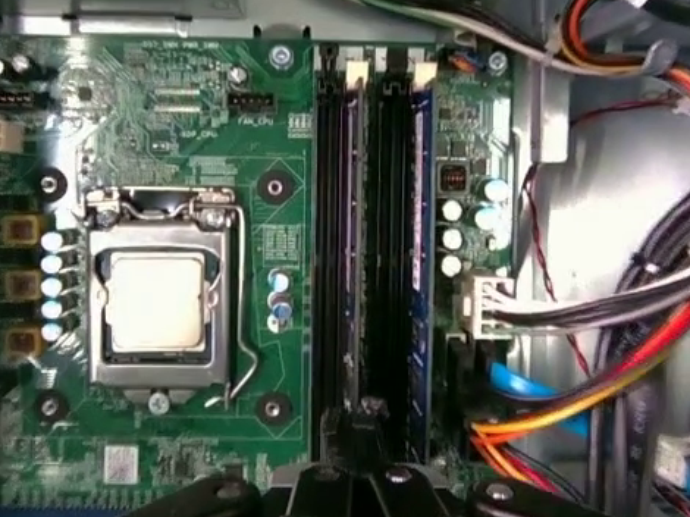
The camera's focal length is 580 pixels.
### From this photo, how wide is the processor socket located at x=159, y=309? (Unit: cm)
3.2 cm, roughly.

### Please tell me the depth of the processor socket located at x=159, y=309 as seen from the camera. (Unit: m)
Depth: 0.190 m.

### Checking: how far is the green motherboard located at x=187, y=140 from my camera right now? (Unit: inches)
Approximately 7.7 in.

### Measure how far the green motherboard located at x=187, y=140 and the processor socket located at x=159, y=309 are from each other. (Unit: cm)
They're about 5.6 cm apart.

